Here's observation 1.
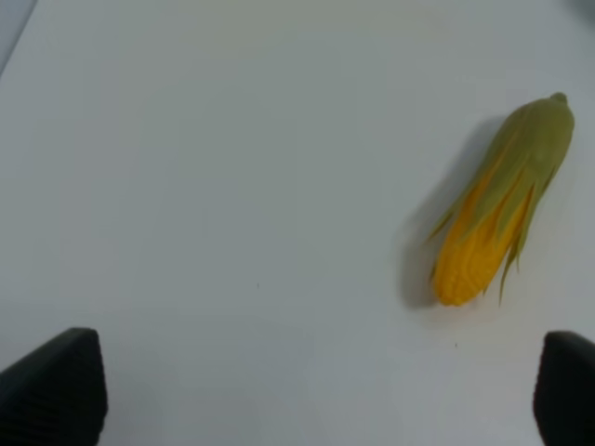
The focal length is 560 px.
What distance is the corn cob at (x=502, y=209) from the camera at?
Roughly 11.3 inches
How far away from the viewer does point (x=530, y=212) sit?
Roughly 11.6 inches
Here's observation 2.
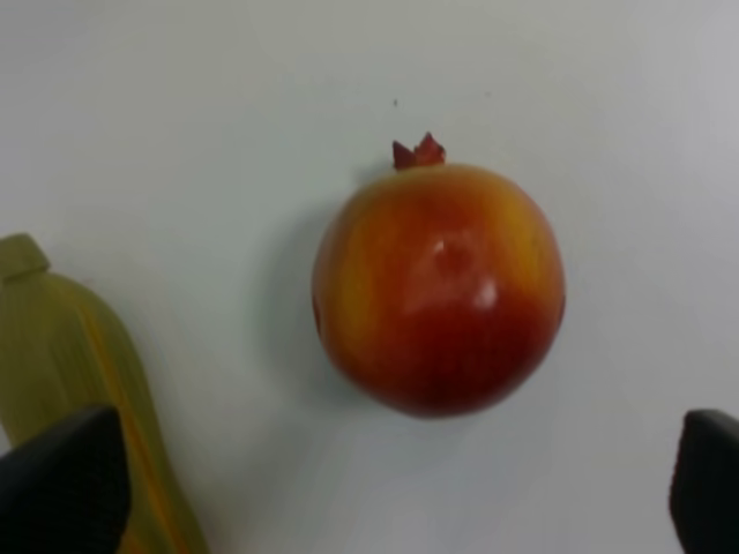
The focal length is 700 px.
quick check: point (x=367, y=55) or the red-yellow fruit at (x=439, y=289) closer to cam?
The red-yellow fruit at (x=439, y=289)
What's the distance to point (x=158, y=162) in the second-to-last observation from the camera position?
Roughly 13.6 inches
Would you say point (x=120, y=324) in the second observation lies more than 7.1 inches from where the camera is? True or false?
True
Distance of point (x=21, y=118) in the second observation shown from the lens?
Roughly 10.0 inches
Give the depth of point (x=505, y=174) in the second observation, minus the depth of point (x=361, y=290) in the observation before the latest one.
-2.9 inches
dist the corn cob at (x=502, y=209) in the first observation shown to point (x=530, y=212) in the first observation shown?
Roughly 0.7 inches
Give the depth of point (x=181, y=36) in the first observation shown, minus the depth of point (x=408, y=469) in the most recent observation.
4.8 inches
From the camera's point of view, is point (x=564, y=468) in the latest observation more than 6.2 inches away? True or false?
True
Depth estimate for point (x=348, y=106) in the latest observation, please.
Roughly 9.8 inches
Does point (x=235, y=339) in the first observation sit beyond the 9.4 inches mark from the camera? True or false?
True
